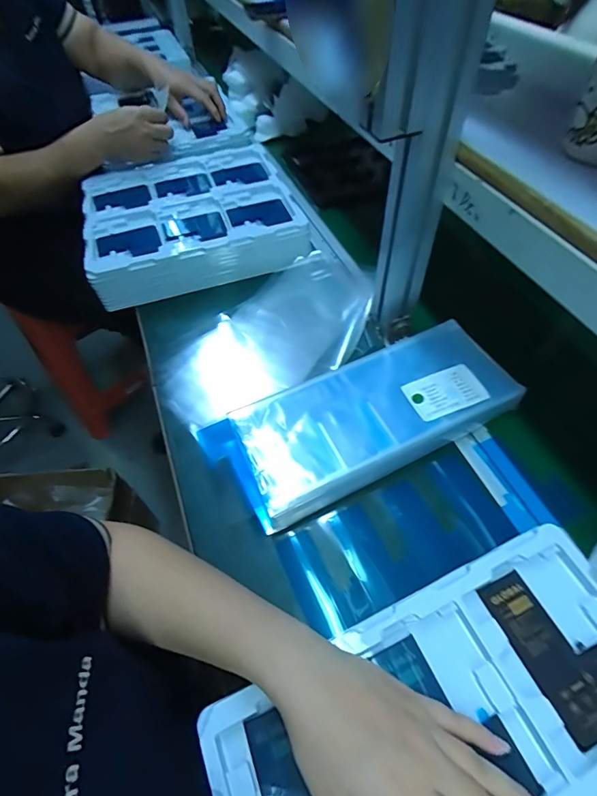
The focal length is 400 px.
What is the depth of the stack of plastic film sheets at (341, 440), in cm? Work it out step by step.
Opposite edges: (239, 482), (485, 351)
Real size ~ 30.6 cm
Size in the image = sqrt((485 - 239)**2 + (482 - 351)**2) = 279 px
Depth = focal length * real size / size in the image = 400 * 30.6 / 279 = 43.9 cm
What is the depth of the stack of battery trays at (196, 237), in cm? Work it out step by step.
Opposite edges: (84, 268), (304, 214)
Real size ~ 37.9 cm
Size in the image = sqrt((304 - 84)**2 + (268 - 214)**2) = 227 px
Depth = focal length * real size / size in the image = 400 * 37.9 / 227 = 66.8 cm
